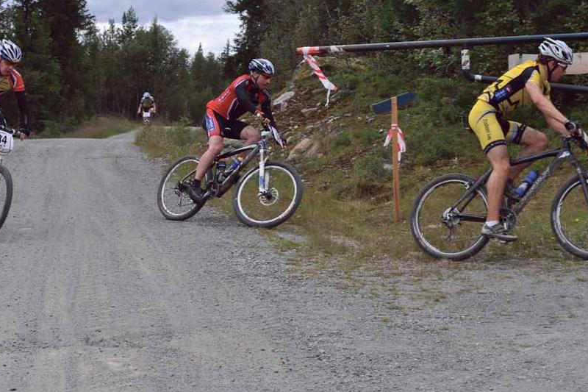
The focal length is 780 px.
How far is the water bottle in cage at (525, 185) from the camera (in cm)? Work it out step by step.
Endpoints: (536, 171), (516, 195)
True size ~ 29.9 cm
Size in pixels = sqrt((536 - 516)**2 + (195 - 171)**2) = 31 px
Depth = focal length * true size / size in pixels = 780 * 29.9 / 31 = 752.3 cm
